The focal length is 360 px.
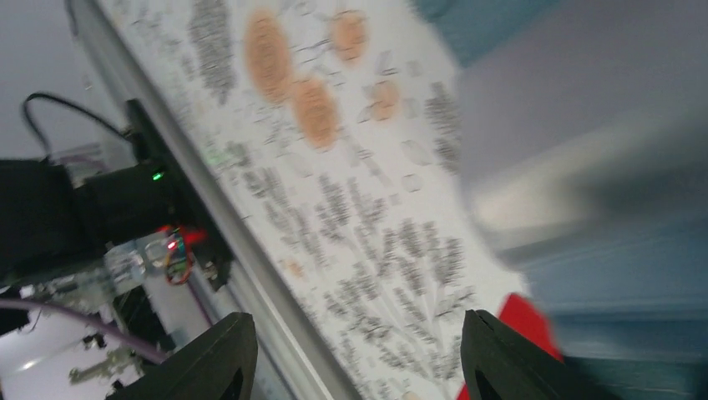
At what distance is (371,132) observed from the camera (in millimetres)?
134

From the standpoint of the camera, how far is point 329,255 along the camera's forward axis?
0.18 m

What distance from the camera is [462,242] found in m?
0.12

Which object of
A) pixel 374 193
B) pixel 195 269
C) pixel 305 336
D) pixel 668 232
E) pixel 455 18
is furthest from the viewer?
pixel 195 269

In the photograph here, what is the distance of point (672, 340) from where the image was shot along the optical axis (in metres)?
0.07

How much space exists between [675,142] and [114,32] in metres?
0.44

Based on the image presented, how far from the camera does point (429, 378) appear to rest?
15.5cm

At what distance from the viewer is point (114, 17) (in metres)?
0.33

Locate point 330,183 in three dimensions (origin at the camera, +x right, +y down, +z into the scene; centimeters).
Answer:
(-1.2, -0.9, 16.3)

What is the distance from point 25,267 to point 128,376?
3058mm

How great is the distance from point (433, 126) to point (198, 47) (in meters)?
0.18

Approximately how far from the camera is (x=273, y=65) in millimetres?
167

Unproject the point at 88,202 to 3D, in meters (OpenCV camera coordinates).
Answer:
(-0.207, -0.001, 0.275)

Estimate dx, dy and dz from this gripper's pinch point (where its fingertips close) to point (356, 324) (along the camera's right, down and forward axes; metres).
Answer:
(-0.002, 0.029, 0.091)

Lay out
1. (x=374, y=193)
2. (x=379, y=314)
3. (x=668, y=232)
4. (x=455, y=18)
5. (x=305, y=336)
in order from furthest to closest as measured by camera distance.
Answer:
1. (x=305, y=336)
2. (x=379, y=314)
3. (x=374, y=193)
4. (x=455, y=18)
5. (x=668, y=232)

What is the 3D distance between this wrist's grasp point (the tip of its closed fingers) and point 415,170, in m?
0.06

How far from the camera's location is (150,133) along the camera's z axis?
323 millimetres

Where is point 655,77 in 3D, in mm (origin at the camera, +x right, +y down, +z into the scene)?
(55, -23, 65)

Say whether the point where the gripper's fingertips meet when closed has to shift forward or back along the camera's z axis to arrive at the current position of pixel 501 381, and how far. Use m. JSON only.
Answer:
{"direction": "back", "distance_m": 0.022}

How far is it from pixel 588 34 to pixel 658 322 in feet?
0.20

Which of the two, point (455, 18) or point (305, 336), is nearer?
point (455, 18)

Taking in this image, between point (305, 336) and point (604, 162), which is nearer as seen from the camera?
point (604, 162)

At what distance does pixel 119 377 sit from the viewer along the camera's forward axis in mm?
2597

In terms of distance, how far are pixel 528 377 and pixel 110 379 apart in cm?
333.1

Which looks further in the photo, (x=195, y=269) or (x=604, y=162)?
(x=195, y=269)

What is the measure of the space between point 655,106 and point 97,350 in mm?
4018

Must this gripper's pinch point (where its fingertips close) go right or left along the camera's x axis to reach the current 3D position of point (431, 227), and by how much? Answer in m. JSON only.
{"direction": "right", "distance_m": 0.025}
